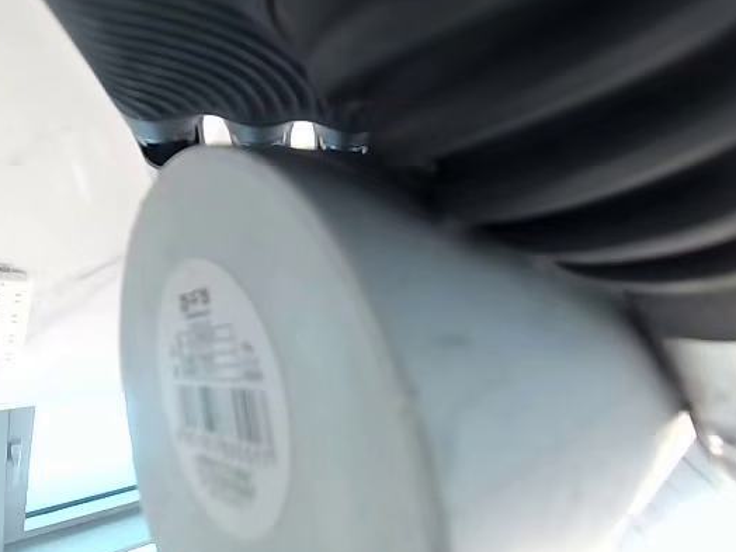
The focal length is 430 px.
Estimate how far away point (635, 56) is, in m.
0.05
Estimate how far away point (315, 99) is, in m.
0.07
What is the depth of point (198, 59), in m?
0.07
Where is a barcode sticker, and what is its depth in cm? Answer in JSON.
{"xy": [224, 393], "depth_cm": 8.0}
